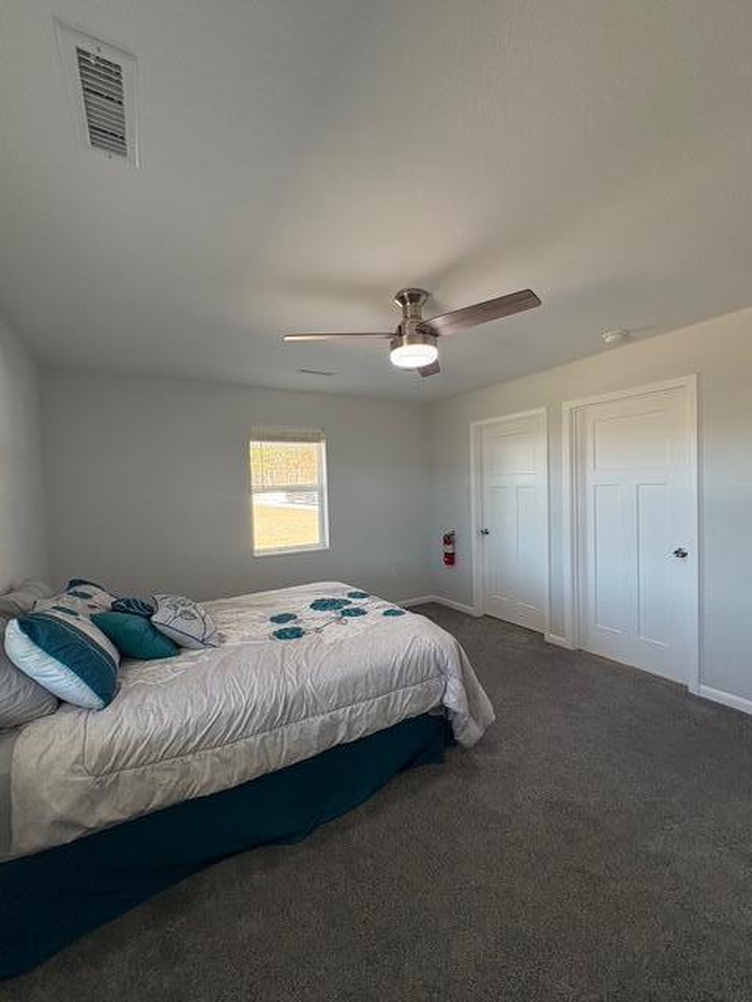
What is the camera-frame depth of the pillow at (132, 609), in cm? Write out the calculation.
Edge pixels: (112, 602), (154, 612)
Actual size parallel to the image plane: about 23.5 cm
Size in pixels = sqrt((154 - 112)^2 + (612 - 602)^2) = 43 px
Focal length: about 420 px
Distance from the camera = focal length * actual size / size in pixels = 420 * 23.5 / 43 = 229.5 cm
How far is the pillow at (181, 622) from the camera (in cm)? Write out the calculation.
Edge pixels: (151, 622), (214, 622)
Actual size parallel to the image plane: about 32.0 cm
Size in pixels = 214 - 151 = 63 px
Distance from the camera = focal length * actual size / size in pixels = 420 * 32.0 / 63 = 213.3 cm
